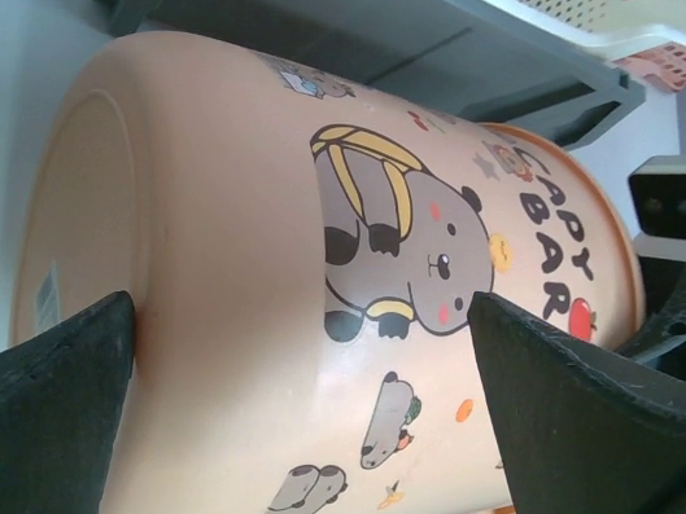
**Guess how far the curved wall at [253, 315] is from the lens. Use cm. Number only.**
14.4

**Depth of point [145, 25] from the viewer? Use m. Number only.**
0.373

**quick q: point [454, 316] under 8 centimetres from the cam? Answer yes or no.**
no

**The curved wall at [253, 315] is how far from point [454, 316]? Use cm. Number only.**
7.0

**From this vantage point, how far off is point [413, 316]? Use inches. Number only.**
6.7

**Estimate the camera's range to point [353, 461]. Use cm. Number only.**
16.6

